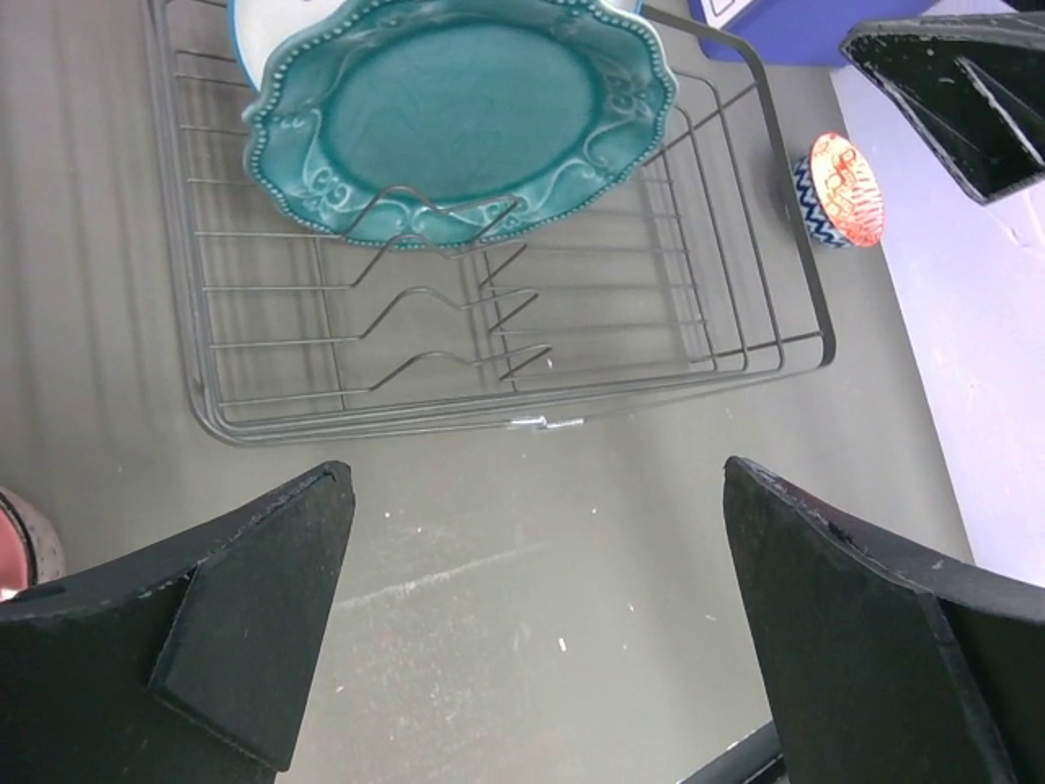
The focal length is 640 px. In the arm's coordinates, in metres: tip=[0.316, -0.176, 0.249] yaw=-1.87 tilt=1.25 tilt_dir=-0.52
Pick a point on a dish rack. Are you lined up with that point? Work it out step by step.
Dish rack: at (719, 351)
Where the gripper would land if lowered vertically: (303, 545)
Error right in the image ~ 0.327 m
Error up in the image ~ 0.176 m
Image right, in the arm's axes = (cos(yaw), sin(yaw)) = (cos(-1.87), sin(-1.87)) = (-0.295, -0.956)
Image up, in the arm's axes = (-sin(yaw), cos(yaw)) = (0.956, -0.295)
Move = error right * image right + error up * image up = 0.327 * (-0.295, -0.956) + 0.176 * (0.956, -0.295) = (0.072, -0.365) m
Goal = tip + move = (0.316, -0.176) + (0.072, -0.365) = (0.388, -0.541) m
Distance to move = sqrt(0.072**2 + (-0.365)**2) = 0.372 m
Lined up (within 0.02 m)? 0.372 >= 0.02, so no
